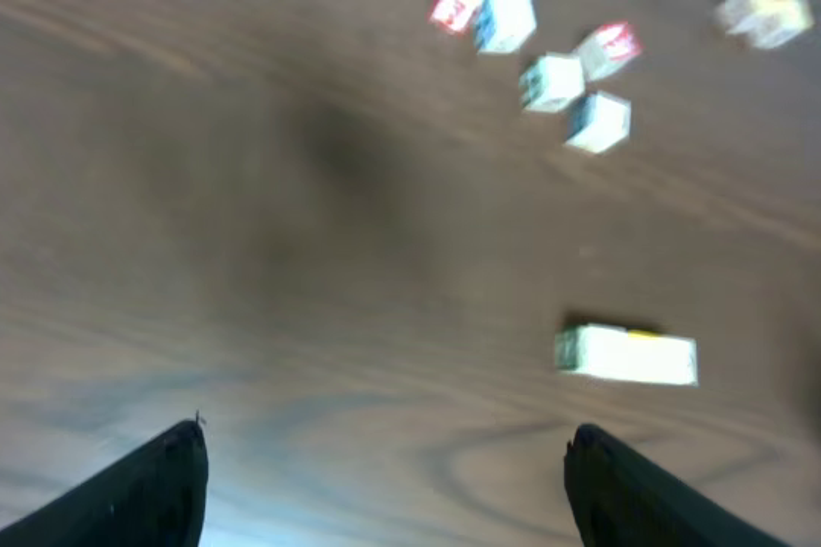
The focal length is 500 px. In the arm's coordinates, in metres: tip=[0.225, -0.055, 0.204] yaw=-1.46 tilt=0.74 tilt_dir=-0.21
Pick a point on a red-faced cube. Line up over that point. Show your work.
Red-faced cube: pixel (608, 47)
Spot straight below the gripper: (285, 408)
Gap right in the image: about 0.231 m
Gap up in the image: about 0.276 m
Image right, in the arm's axes = (cos(yaw), sin(yaw)) = (cos(-1.46), sin(-1.46)) = (0.111, -0.994)
Image up, in the arm's axes = (-sin(yaw), cos(yaw)) = (0.994, 0.111)
Move = gap right * image right + gap up * image up = 0.231 * (0.111, -0.994) + 0.276 * (0.994, 0.111) = (0.300, -0.199) m
New position = tip + move = (0.225, -0.055) + (0.300, -0.199) = (0.525, -0.254) m
Distance to move = sqrt(0.300^2 + (-0.199)^2) = 0.360 m
Lined up before the move (within 0.02 m)? 0.360 >= 0.02, so no
